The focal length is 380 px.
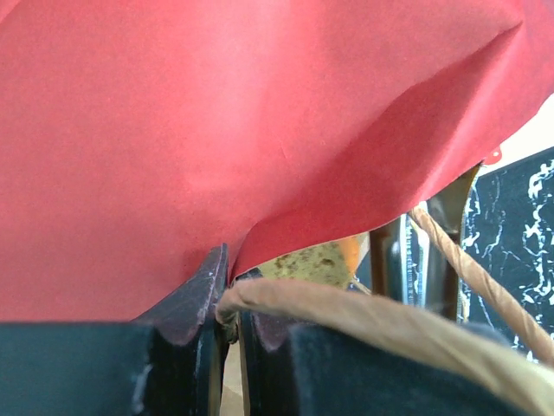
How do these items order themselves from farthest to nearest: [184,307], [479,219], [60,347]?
[479,219] → [184,307] → [60,347]

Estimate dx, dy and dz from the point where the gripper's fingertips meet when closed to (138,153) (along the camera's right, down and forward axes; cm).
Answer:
(-4.0, -4.3, 0.7)

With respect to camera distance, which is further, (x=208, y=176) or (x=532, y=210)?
(x=532, y=210)

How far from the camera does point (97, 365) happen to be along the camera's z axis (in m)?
0.032

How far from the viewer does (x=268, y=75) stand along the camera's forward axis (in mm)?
157

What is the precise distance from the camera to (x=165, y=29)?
15.3 centimetres

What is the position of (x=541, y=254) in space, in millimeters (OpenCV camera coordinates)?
(297, 52, 452)

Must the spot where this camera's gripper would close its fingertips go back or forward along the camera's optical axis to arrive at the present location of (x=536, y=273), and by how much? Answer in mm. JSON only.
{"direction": "forward", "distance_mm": 302}

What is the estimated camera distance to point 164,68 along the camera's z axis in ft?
0.506

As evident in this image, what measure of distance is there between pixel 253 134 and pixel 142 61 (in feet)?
0.186

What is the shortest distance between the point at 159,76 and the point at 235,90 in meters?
0.033

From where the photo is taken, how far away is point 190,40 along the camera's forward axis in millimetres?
154

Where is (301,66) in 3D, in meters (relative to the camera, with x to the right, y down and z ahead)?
(0.010, -0.058, 0.156)

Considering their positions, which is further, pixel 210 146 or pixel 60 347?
pixel 210 146

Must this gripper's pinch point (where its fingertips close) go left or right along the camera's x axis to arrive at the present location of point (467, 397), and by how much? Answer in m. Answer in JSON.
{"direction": "right", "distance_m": 0.034}

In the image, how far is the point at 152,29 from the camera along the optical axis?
15.3 cm

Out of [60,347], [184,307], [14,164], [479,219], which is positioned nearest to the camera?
[60,347]

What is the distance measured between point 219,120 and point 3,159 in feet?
0.313

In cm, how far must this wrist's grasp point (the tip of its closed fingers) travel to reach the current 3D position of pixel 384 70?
9.6

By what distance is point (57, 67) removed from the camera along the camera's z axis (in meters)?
0.150

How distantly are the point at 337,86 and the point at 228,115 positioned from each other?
0.045 m

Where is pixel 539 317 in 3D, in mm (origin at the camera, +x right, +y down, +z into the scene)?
(294, 124, 451)

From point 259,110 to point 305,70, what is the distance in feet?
0.081

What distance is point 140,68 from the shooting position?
153 millimetres

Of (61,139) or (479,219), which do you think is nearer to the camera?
(61,139)

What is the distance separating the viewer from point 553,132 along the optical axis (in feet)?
1.482
